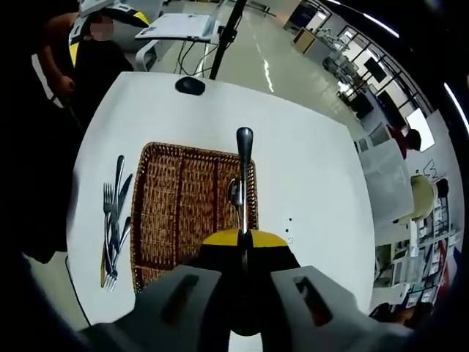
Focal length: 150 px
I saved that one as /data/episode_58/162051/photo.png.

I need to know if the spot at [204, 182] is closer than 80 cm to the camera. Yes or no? yes
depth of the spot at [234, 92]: 51.8 cm
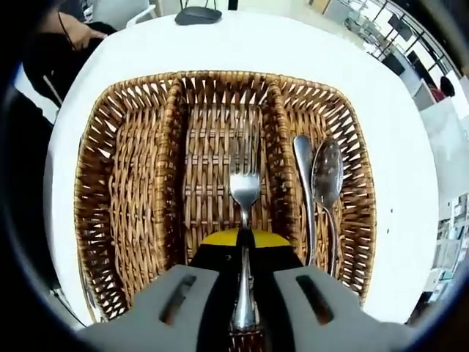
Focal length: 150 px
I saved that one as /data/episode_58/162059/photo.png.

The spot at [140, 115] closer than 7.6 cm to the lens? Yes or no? no
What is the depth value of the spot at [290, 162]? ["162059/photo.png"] 9.9 cm
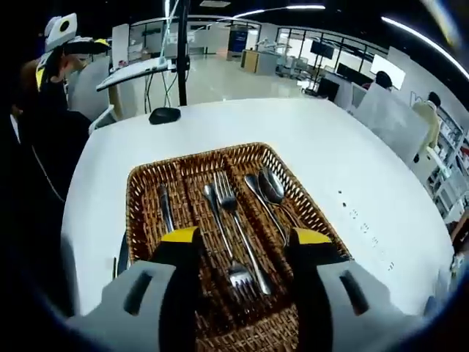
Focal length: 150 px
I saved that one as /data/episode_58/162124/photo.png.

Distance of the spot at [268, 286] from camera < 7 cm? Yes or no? no
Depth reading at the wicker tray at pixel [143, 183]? 22.7 cm
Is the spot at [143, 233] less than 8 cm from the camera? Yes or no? no
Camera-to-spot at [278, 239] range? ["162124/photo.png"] 20.2 cm
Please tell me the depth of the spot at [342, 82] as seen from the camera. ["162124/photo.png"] 300.9 cm
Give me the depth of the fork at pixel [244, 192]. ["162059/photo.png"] 12.3 cm
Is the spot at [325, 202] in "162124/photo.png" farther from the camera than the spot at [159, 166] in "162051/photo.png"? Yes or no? no
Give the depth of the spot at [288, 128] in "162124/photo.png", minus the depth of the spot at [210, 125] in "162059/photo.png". 30.6 cm
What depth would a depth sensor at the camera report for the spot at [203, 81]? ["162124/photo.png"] 351.6 cm
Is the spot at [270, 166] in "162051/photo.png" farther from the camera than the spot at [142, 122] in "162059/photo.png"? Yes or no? yes
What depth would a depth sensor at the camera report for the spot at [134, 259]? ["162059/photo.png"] 10.0 cm
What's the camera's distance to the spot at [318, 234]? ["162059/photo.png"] 12.6 cm
